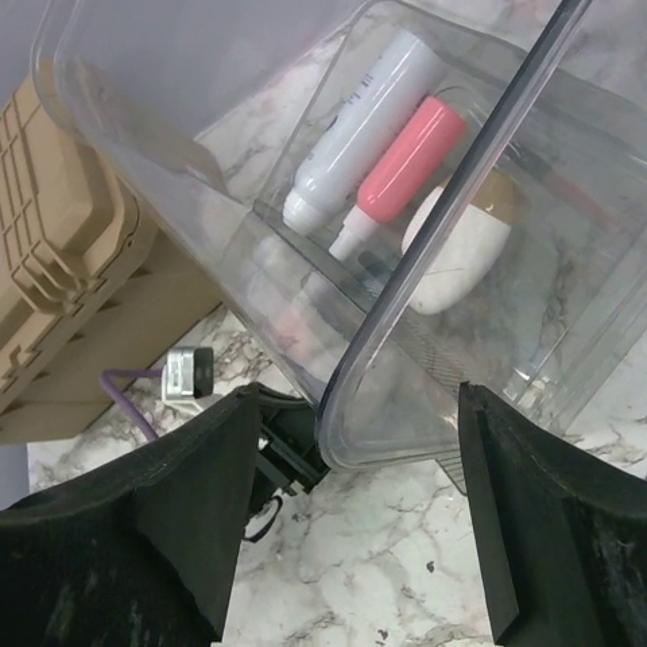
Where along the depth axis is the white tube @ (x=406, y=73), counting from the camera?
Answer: about 346 millimeters
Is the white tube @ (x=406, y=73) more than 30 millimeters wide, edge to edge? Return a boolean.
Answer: true
